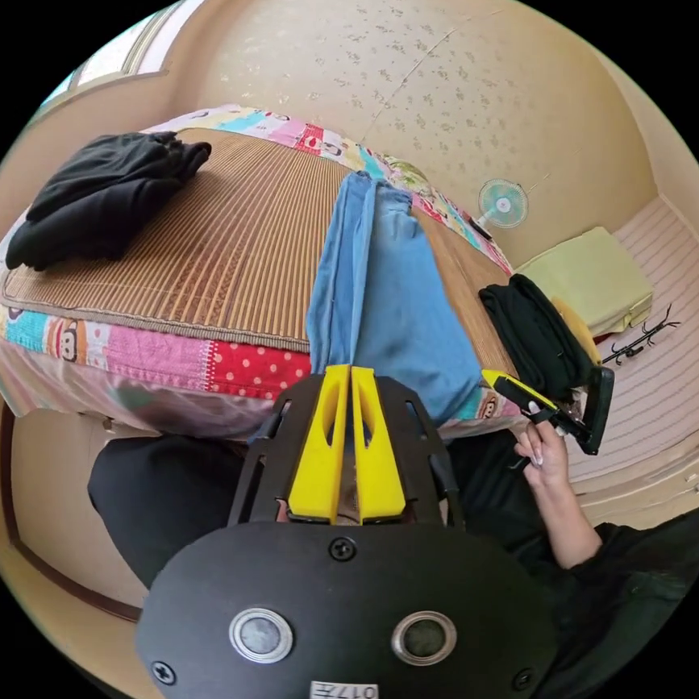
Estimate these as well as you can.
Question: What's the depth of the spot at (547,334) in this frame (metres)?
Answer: 0.493 metres

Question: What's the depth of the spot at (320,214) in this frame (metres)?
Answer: 0.423 metres

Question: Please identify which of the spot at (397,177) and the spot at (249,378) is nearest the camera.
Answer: the spot at (249,378)

